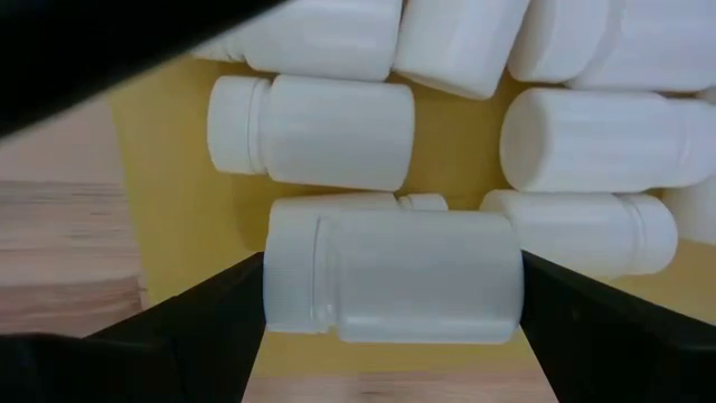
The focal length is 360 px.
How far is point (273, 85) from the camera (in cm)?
12.4
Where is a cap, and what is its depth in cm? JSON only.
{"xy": [239, 93], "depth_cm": 12.3}
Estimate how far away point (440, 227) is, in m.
0.101
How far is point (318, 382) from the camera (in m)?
0.206
